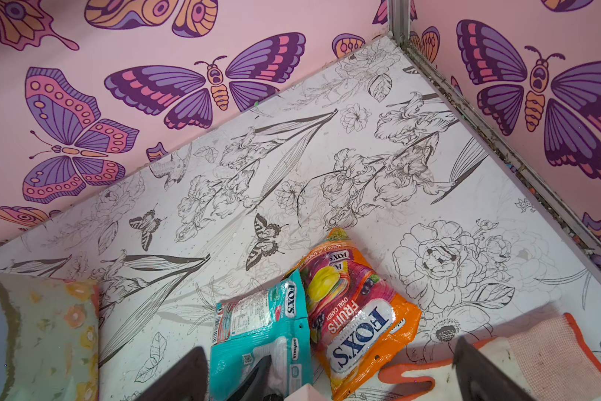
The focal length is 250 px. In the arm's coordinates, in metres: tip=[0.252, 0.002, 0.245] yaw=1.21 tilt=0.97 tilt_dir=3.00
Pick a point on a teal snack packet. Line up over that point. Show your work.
Teal snack packet: at (250, 339)
Going straight down, the gripper lands at: (386, 355)
Gap right in the picture ≈ -0.148 m
Gap up in the picture ≈ 0.017 m
Picture right, in the arm's axes = (cos(yaw), sin(yaw)) = (cos(1.21), sin(1.21)) = (0.353, 0.936)
Picture up, in the arm's axes = (-sin(yaw), cos(yaw)) = (-0.936, 0.353)
Move = gap right × picture right + gap up × picture up = -0.148 × (0.353, 0.936) + 0.017 × (-0.936, 0.353) = (-0.068, -0.133) m
Target = tip + move = (0.252, 0.002) + (-0.068, -0.133) = (0.184, -0.131) m
Distance to move = √((-0.068)² + (-0.133)²) = 0.149 m
Lined up before the move (within 0.02 m)? 0.149 ≥ 0.02, so no
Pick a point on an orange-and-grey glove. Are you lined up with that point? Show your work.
Orange-and-grey glove: at (521, 359)
Going straight down, the gripper lands at: (386, 355)
Gap right in the picture ≈ 0.131 m
Gap up in the picture ≈ -0.004 m
Picture right, in the arm's axes = (cos(yaw), sin(yaw)) = (cos(1.21), sin(1.21)) = (0.353, 0.936)
Picture up, in the arm's axes = (-sin(yaw), cos(yaw)) = (-0.936, 0.353)
Move = gap right × picture right + gap up × picture up = 0.131 × (0.353, 0.936) + (-0.004) × (-0.936, 0.353) = (0.050, 0.121) m
Target = tip + move = (0.252, 0.002) + (0.050, 0.121) = (0.302, 0.123) m
Distance to move = √(0.050² + 0.121²) = 0.131 m
Lined up (within 0.02 m)? 0.131 ≥ 0.02, so no
